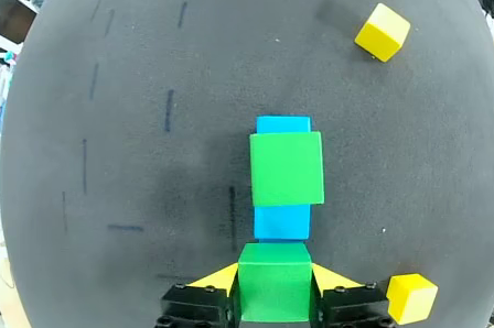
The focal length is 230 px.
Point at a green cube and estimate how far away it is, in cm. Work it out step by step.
Location: (287, 160)
Opposite edges: (285, 133), (288, 203)
Size in the image = sqrt((288 - 285)**2 + (203 - 133)**2) = 70 px
Actual size ~ 2.9 cm
Depth = focal length * actual size / size in the image = 230 * 2.9 / 70 = 9.5 cm
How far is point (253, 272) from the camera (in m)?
0.094
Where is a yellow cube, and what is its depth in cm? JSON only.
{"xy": [382, 35], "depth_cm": 13.0}
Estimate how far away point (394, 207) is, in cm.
15.8
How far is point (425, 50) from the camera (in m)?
0.159
